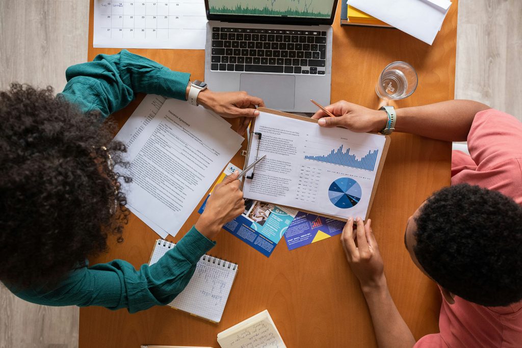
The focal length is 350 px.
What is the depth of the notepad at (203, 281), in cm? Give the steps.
Edge pixels: (148, 262), (230, 290)
True size ~ 24.3 cm
Size in pixels = sqrt((230 - 148)**2 + (290 - 262)**2) = 87 px
Depth = focal length * true size / size in pixels = 350 * 24.3 / 87 = 97.8 cm
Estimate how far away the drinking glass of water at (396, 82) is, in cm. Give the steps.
Edge pixels: (377, 80), (418, 80)
True size ~ 11.8 cm
Size in pixels = 418 - 377 = 41 px
Depth = focal length * true size / size in pixels = 350 * 11.8 / 41 = 100.7 cm
